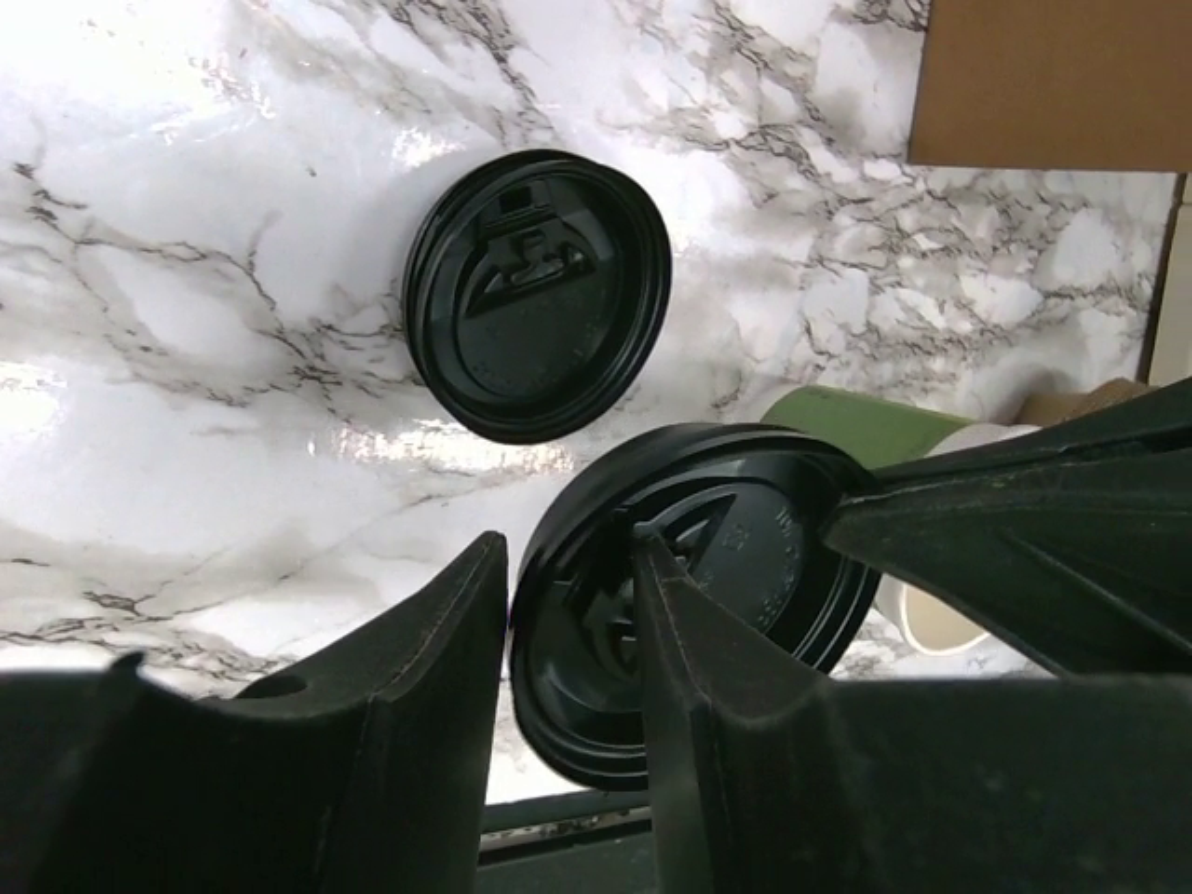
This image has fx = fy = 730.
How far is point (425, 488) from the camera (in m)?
0.261
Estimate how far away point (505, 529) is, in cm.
28.4
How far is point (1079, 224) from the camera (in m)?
0.404
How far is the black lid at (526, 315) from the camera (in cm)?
22.2
